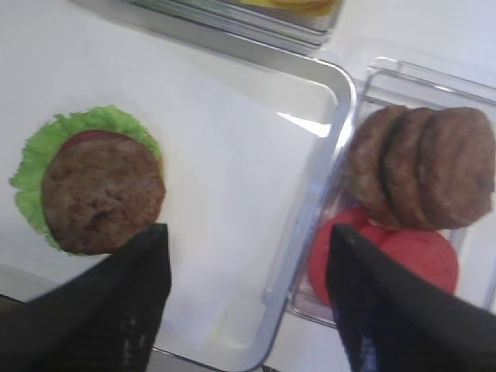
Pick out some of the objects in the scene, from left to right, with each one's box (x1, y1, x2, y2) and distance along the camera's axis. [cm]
1. white tray: [0, 0, 356, 371], 32.1 cm
2. green lettuce leaf: [9, 105, 161, 249], 30.0 cm
3. brown burger patty: [42, 136, 165, 254], 28.5 cm
4. red tomato slice: [59, 129, 127, 151], 29.5 cm
5. clear plastic container: [130, 0, 340, 54], 27.4 cm
6. clear plastic container: [288, 58, 496, 326], 31.9 cm
7. red tomato slice: [308, 208, 377, 305], 29.2 cm
8. brown burger patty: [348, 105, 408, 228], 26.7 cm
9. brown burger patty: [381, 108, 436, 230], 25.5 cm
10. red tomato slice: [381, 230, 459, 294], 28.9 cm
11. brown burger patty: [418, 108, 496, 229], 25.5 cm

